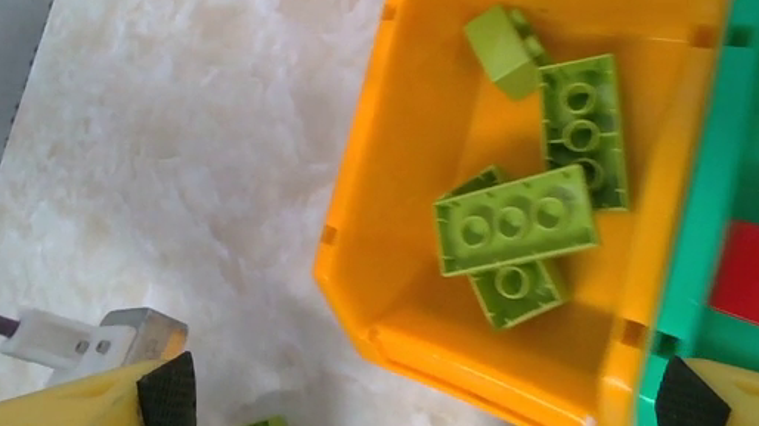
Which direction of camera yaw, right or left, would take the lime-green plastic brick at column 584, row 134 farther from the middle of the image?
left
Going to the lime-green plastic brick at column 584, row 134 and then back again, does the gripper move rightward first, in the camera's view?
yes
